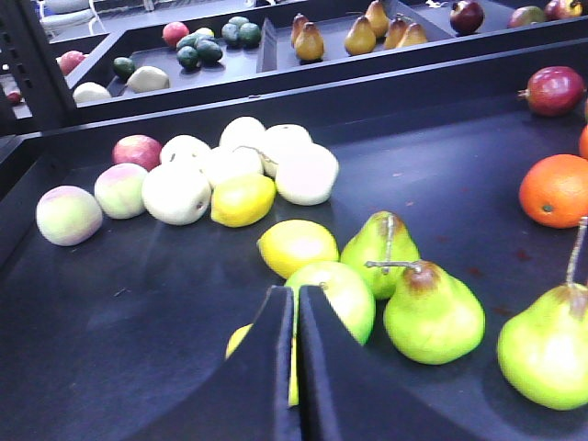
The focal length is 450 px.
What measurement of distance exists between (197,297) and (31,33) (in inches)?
22.56

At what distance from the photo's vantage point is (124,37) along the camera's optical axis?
143.8 centimetres

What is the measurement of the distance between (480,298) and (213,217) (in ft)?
1.051

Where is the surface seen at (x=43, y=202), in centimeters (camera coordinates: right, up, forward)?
(-31.8, 0.6, 58.7)

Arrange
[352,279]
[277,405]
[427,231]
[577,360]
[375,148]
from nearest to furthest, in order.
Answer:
1. [277,405]
2. [577,360]
3. [352,279]
4. [427,231]
5. [375,148]

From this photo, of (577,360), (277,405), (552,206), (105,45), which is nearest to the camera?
(277,405)

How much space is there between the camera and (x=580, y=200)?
1.505ft

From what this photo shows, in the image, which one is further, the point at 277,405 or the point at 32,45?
the point at 32,45

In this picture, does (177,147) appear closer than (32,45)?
Yes

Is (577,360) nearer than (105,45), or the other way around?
(577,360)

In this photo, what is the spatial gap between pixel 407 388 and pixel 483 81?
2.039ft

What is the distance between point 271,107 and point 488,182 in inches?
14.97

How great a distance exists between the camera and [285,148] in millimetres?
635

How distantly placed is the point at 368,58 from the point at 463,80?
18.3cm

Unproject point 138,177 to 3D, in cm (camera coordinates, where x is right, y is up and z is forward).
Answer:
(-21.5, 4.1, 63.6)

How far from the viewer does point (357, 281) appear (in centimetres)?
38.3

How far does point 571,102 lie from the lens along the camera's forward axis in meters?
0.685

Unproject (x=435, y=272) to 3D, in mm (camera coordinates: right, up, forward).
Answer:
(111, -50, 351)

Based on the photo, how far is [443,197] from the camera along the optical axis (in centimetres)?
58.2

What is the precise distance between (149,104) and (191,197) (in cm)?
37.6

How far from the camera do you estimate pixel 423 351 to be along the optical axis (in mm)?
357

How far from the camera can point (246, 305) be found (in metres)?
0.472

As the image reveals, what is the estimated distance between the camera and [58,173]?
0.799m
